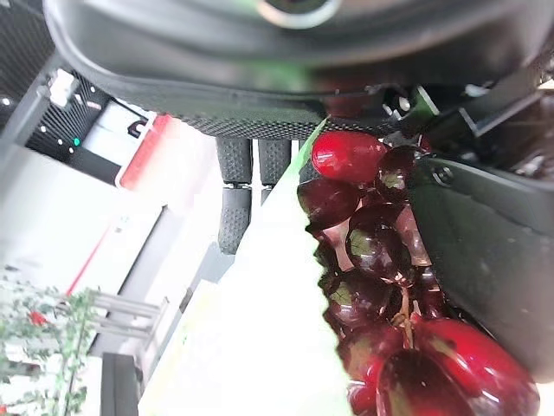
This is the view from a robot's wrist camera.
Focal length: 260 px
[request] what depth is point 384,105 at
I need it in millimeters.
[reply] 62 millimeters
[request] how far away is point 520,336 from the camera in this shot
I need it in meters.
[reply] 0.067 meters
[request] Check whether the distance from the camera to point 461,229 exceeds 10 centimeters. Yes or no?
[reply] No
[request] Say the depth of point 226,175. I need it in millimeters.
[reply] 134 millimeters
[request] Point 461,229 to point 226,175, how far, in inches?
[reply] 4.1 inches
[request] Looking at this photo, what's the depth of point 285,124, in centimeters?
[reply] 7.4 centimeters
